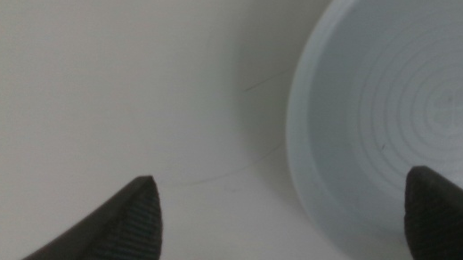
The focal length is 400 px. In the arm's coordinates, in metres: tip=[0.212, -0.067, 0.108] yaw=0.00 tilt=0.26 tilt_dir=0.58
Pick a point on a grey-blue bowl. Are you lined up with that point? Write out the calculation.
Grey-blue bowl: pixel (433, 92)
Going straight down, the gripper lands at: (245, 130)
Gap right in the picture: about 0.092 m
Gap up in the picture: about 0.015 m
Picture right, in the arm's axes = (cos(yaw), sin(yaw)) = (cos(0.00), sin(0.00)) = (1.000, 0.000)
Picture up, in the arm's axes = (-sin(yaw), cos(yaw)) = (0.000, 1.000)
Move = gap right * picture right + gap up * picture up = 0.092 * (1.000, 0.000) + 0.015 * (0.000, 1.000) = (0.092, 0.015) m
New position = tip + move = (0.212, -0.067) + (0.092, 0.015) = (0.304, -0.052) m
Distance to move = sqrt(0.092^2 + 0.015^2) = 0.093 m
Lined up (within 0.02 m)? 0.093 >= 0.02, so no
